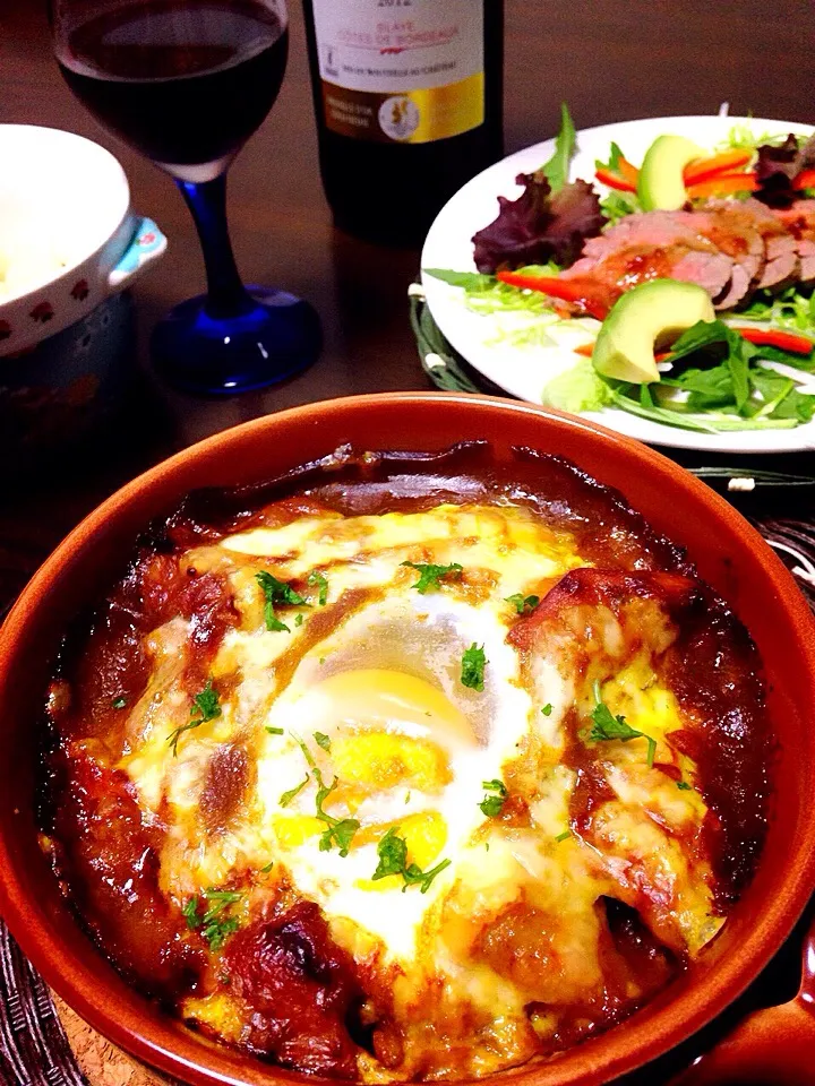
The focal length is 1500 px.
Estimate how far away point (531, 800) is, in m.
0.35
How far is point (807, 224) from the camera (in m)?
0.63
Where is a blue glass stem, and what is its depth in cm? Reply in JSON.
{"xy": [216, 248], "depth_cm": 56.6}
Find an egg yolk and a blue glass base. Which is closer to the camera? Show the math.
Egg yolk: pixel (393, 706), depth ~ 36.8 cm
Blue glass base: pixel (237, 343), depth ~ 57.6 cm
Depths: 36.8 < 57.6
Closer: egg yolk
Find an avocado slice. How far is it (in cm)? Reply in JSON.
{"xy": [648, 327], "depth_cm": 56.2}
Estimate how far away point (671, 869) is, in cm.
35.0
